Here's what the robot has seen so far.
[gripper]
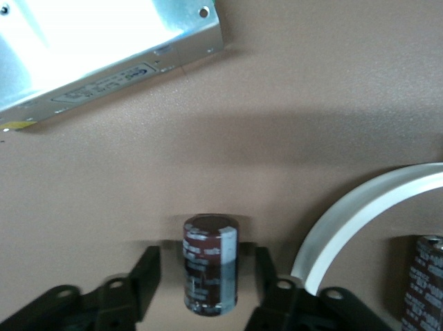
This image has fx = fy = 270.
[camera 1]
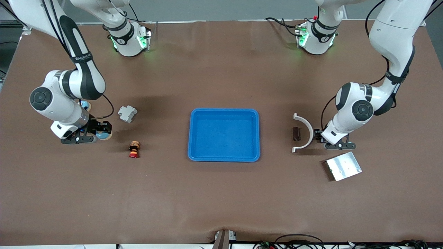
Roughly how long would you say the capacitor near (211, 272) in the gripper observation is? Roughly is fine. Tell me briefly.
I'd guess 5 centimetres.
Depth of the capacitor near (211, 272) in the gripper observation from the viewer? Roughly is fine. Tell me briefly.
13 centimetres or so.
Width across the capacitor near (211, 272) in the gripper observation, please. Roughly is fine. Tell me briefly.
Looks like 3 centimetres.
